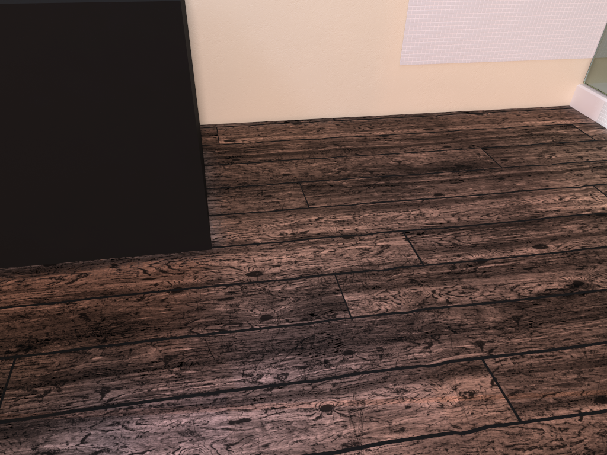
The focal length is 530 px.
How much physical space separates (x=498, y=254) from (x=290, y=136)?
119 cm

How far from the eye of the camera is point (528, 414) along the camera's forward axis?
1276 mm

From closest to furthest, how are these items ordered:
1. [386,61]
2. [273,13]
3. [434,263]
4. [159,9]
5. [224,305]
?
[159,9]
[224,305]
[434,263]
[273,13]
[386,61]

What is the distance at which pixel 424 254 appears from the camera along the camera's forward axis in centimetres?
178

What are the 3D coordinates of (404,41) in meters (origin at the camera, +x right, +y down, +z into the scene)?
(0.49, -1.01, 2.56)

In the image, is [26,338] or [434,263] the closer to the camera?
[26,338]

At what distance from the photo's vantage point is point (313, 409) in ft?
4.19

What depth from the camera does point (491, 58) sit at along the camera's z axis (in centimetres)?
270

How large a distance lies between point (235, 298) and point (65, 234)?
571mm

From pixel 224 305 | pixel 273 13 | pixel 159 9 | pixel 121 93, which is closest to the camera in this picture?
pixel 159 9

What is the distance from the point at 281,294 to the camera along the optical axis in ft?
5.26

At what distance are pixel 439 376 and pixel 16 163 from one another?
4.20ft

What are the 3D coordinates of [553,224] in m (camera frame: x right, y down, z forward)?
(0.93, -0.09, 1.95)

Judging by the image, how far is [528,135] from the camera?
2609mm

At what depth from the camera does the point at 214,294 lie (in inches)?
62.9

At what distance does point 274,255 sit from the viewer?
5.78 ft

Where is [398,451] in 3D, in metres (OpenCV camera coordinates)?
(0.22, 0.46, 1.20)

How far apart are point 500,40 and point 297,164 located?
1.27 metres

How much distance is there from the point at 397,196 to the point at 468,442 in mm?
1100

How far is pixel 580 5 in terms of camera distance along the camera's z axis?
2606 mm

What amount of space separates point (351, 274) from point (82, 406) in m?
0.86

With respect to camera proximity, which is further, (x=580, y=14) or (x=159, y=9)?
(x=580, y=14)

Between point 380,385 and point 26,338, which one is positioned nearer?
point 380,385
